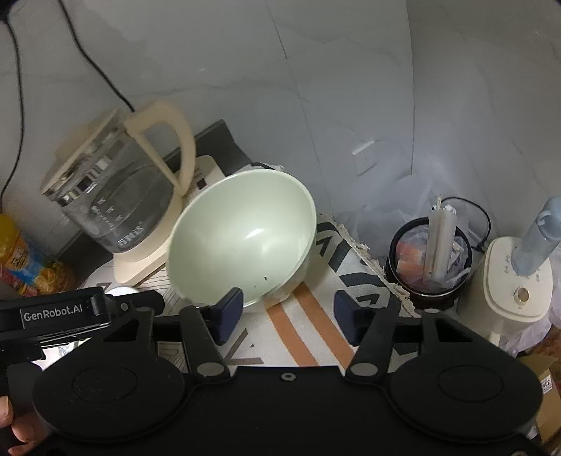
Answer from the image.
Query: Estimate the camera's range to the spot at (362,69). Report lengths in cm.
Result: About 50.7 centimeters.
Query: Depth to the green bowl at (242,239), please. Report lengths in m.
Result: About 0.296 meters.
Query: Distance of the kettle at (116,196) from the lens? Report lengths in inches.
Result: About 9.7 inches.
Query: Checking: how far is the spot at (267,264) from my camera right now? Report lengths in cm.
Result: About 28.4 centimeters.
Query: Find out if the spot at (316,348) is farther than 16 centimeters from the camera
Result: Yes.
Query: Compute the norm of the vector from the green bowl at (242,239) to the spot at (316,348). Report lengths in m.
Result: About 0.146 meters.
